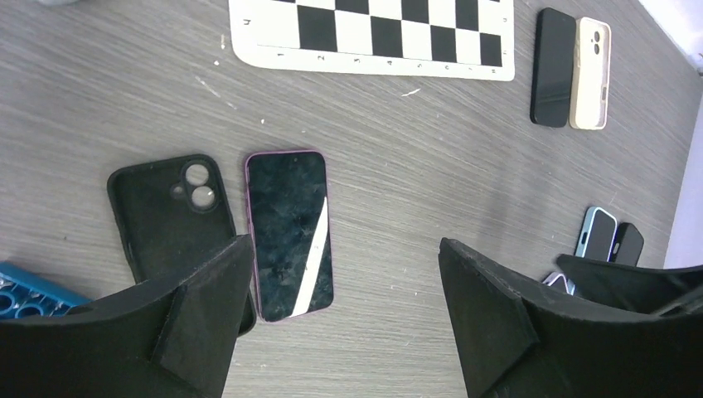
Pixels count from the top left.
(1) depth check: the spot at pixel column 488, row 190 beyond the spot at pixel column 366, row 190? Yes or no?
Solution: Yes
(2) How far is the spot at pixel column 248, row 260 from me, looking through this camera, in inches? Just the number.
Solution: 5.6
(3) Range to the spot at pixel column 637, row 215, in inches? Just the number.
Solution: 24.6
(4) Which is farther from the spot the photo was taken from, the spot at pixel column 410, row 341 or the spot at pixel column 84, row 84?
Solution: spot at pixel column 410, row 341
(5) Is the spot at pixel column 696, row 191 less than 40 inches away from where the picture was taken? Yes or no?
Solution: Yes
